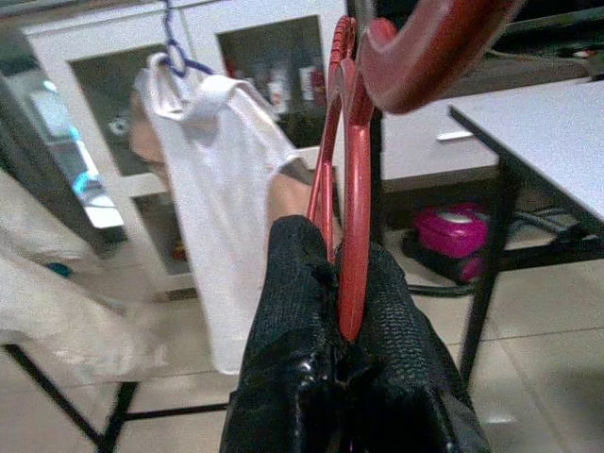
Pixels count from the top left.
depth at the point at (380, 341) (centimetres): 6.0
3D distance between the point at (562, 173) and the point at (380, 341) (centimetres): 35.1
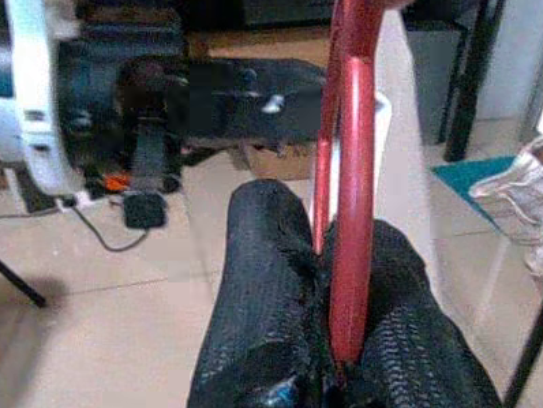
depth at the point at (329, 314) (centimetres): 6.5
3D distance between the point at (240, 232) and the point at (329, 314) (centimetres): 2.3
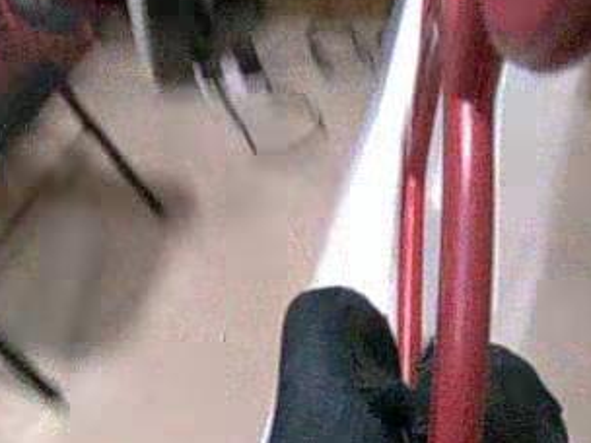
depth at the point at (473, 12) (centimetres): 6.9
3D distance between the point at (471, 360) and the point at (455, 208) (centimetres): 1.2
